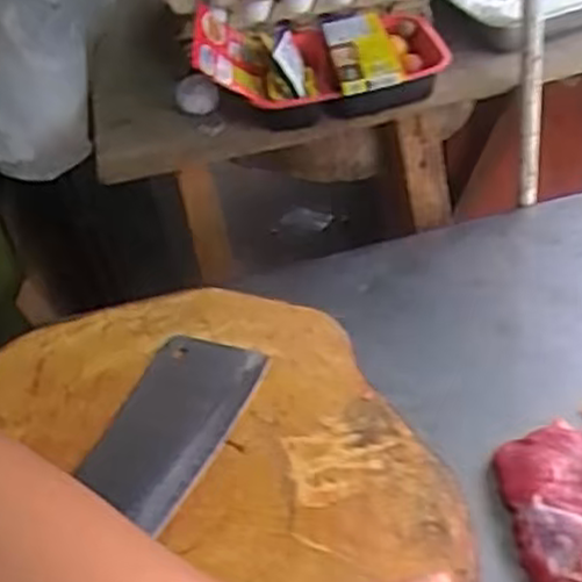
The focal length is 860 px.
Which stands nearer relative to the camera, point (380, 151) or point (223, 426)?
point (223, 426)

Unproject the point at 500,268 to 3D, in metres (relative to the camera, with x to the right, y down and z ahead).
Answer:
(0.218, -0.023, 0.889)

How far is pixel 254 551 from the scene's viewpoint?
61.7 centimetres

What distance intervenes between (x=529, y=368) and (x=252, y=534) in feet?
1.059

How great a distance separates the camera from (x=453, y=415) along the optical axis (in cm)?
79.3

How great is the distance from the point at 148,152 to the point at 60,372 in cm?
25.8

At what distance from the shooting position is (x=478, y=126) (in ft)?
3.528

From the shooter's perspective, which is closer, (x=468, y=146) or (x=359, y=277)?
(x=359, y=277)

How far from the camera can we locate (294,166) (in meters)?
0.992

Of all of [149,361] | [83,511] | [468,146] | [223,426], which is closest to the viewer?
[83,511]

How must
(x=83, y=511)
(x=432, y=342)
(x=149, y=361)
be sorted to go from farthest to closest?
(x=432, y=342) > (x=149, y=361) > (x=83, y=511)

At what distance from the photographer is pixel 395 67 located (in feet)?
2.725

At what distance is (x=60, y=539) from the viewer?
46.0cm

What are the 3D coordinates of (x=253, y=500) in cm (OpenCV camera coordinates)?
(-2.6, 15.0, 64.2)

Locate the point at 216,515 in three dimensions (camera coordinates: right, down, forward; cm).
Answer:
(-5.2, 15.9, 63.6)

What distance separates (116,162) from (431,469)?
0.472 m

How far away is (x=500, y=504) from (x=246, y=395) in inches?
8.95

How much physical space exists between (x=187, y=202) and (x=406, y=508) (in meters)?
0.757

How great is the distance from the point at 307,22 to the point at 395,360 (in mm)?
394

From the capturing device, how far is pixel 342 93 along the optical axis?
84.6 cm

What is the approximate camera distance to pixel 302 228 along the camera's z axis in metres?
2.161

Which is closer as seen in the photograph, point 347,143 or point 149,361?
point 149,361

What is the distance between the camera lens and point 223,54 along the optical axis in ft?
2.878
